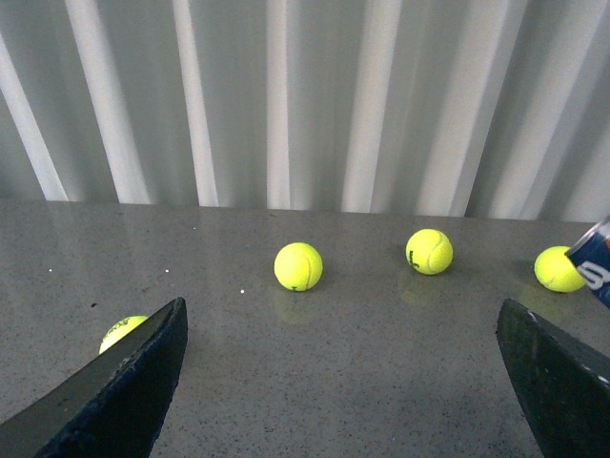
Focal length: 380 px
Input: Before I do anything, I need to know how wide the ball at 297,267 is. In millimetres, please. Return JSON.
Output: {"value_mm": 65}
